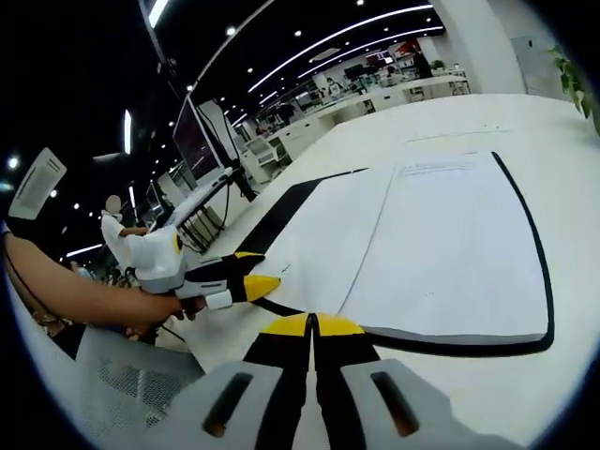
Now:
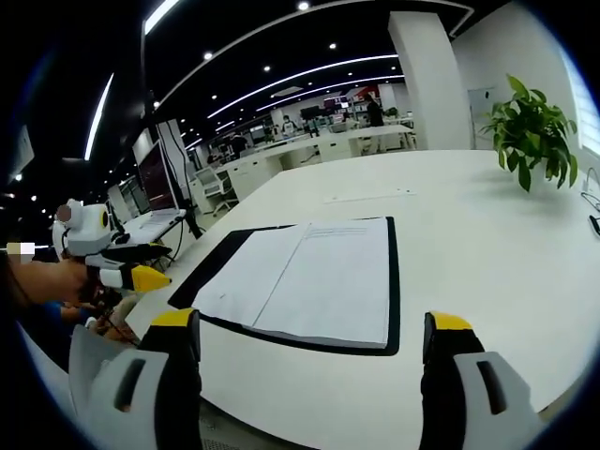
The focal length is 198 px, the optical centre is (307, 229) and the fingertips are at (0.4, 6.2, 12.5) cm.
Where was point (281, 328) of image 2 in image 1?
[394, 325]
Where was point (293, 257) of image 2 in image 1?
[387, 201]
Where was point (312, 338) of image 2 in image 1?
[449, 336]
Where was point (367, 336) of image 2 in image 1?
[524, 326]
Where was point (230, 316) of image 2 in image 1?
[299, 301]
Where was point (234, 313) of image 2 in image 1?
[306, 295]
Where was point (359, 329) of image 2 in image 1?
[515, 317]
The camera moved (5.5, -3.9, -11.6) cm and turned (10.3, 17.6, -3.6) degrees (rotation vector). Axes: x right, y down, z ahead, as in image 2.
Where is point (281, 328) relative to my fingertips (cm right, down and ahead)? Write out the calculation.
Same point in image 1: (394, 325)
Lens distortion: too large to triangulate
Estimated depth ≈ 24.7 cm
Right of the camera ≈ -3.6 cm
Down from the camera ≈ 13.6 cm
Offset = (right, down, depth) − fingertips = (-3.6, 13.6, 24.7) − (0.4, 6.2, 12.5) = (-4.0, 7.4, 12.2) cm
If I closed now, would that point be between the fingertips? no
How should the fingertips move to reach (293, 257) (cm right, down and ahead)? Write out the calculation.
Same point in image 1: (387, 201)
Lens distortion: too large to triangulate
Estimated depth ≈ 38.9 cm
Right of the camera = (x − centre x) × depth / focal length = (293 − 307) × 38.9 / 198 = -2.8 cm
Down from the camera = (y − centre y) × depth / focal length = (257 − 229) × 38.9 / 198 = 5.5 cm
Offset = (right, down, depth) − fingertips = (-2.8, 5.5, 38.9) − (0.4, 6.2, 12.5) = (-3.2, -0.7, 26.4) cm
If I closed now, would that point be between the fingertips? no
